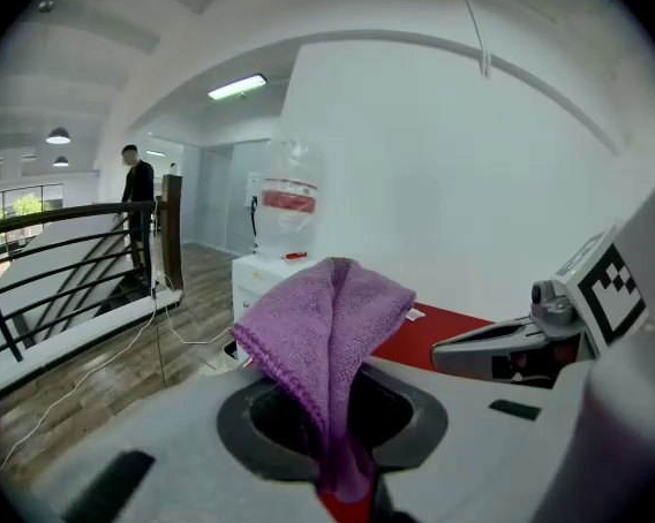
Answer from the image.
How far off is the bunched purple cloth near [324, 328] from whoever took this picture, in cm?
8 centimetres
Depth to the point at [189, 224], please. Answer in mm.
3825 millimetres
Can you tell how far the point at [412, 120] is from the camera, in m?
0.64 metres
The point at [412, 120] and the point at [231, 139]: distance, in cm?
414 centimetres
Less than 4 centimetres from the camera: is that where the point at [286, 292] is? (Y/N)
N
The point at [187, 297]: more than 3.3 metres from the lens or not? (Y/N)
N
